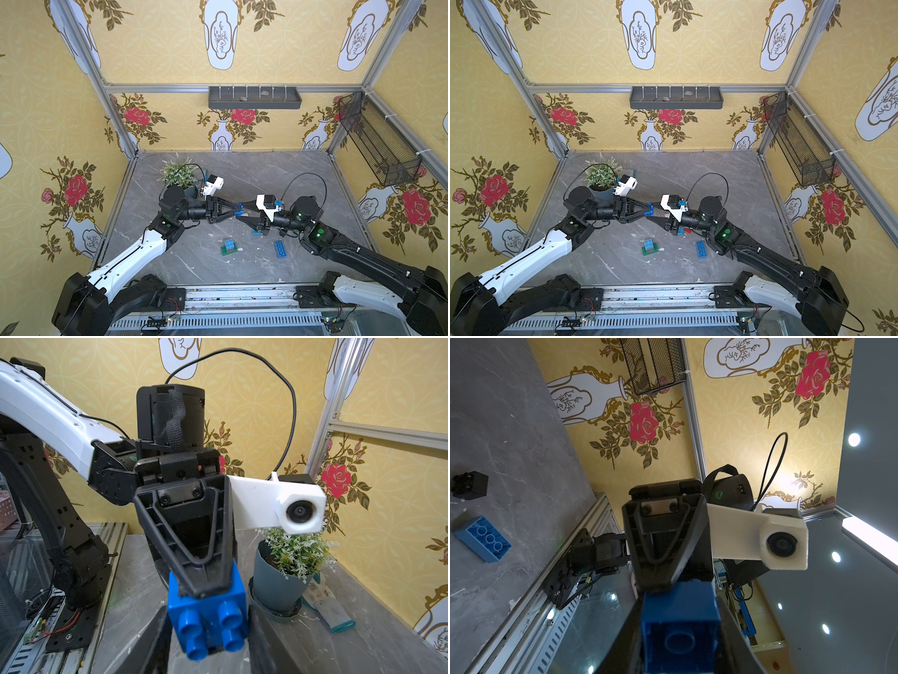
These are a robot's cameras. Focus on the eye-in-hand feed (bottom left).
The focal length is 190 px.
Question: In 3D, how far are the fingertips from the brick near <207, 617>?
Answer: 0.6 inches.

